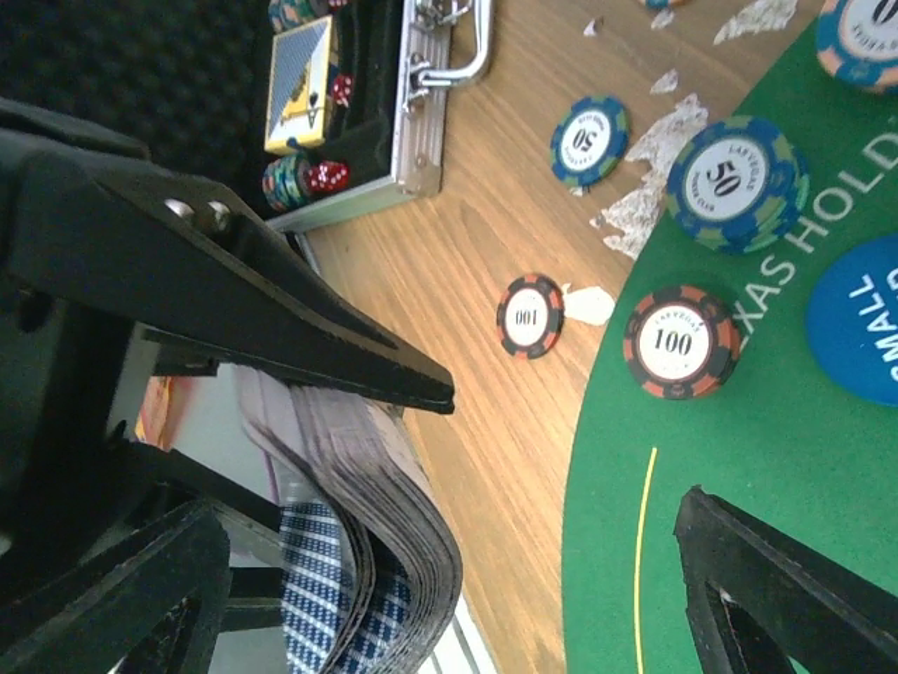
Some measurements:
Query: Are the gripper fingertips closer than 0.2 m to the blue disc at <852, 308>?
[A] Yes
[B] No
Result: [A]
